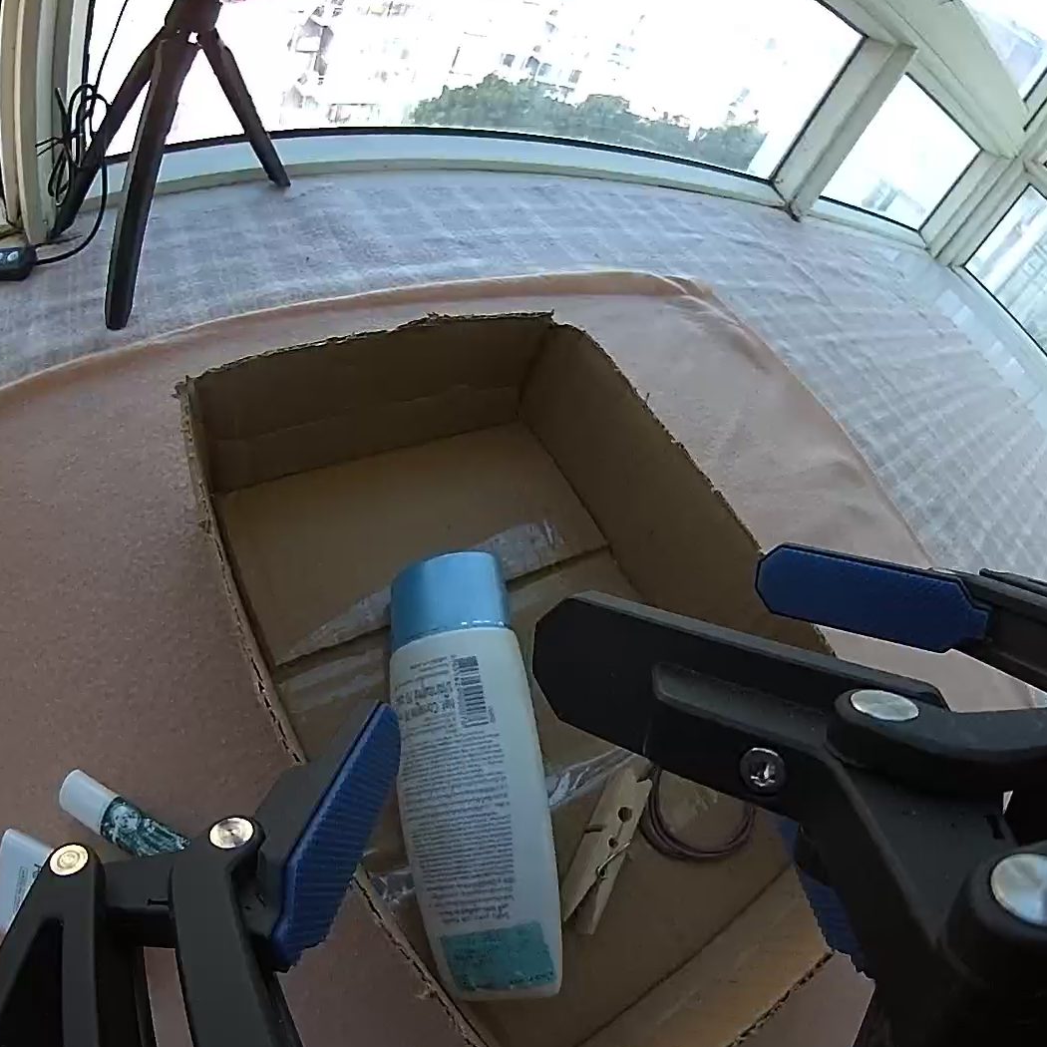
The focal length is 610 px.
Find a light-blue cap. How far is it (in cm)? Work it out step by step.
Position in the image: (455, 590)
Edge pixels: (391, 608), (503, 585)
Apparent size = sqrt((503 - 391)^2 + (608 - 585)^2) = 114 px
True size: about 4.0 cm
Distance from the camera = focal length * true size / apparent size = 610 * 4.0 / 114 = 21.4 cm
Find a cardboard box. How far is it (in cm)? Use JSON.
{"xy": [344, 461], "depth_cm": 24.9}
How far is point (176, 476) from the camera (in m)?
0.22
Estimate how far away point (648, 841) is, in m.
0.21
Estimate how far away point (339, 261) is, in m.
0.34
